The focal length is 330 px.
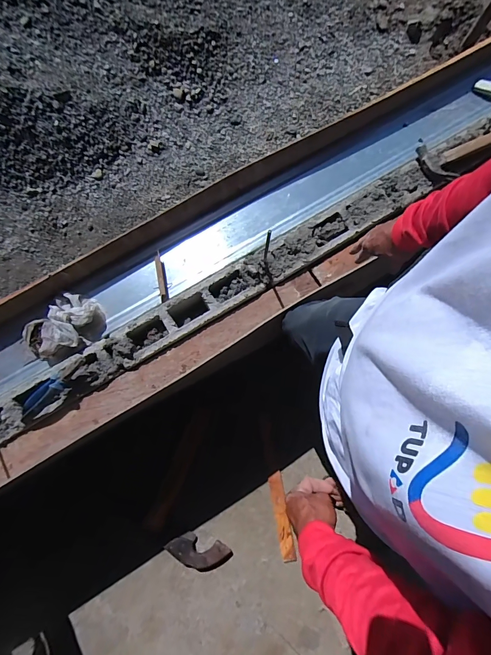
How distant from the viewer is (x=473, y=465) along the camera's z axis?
0.18m

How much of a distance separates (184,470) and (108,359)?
23.64 inches

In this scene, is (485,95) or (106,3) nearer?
(485,95)

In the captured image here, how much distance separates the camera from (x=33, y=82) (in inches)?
39.80

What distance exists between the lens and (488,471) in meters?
0.17

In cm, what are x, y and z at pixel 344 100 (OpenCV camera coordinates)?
(38.0, -86.7, 126.6)

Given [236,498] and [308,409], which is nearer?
[236,498]

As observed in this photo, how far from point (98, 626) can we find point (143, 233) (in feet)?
3.73

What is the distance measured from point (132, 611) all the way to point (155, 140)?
1530mm

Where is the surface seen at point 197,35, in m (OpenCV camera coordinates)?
(-0.169, -1.023, 1.164)

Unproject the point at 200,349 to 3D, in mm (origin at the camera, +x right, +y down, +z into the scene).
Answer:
(-108, 53, 803)

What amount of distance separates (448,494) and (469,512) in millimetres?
15

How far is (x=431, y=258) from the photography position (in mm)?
292

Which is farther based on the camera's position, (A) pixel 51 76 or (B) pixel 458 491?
(A) pixel 51 76

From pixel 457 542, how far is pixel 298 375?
1227mm

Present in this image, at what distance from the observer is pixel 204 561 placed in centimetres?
103.2

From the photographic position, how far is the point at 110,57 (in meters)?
1.16

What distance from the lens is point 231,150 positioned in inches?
47.57

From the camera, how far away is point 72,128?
3.461 ft

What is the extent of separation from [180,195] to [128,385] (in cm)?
70.6

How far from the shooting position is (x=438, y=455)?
8.05 inches

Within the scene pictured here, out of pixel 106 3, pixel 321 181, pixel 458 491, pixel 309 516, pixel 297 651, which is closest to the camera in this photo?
pixel 458 491

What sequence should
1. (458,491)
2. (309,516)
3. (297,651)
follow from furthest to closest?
(297,651), (309,516), (458,491)
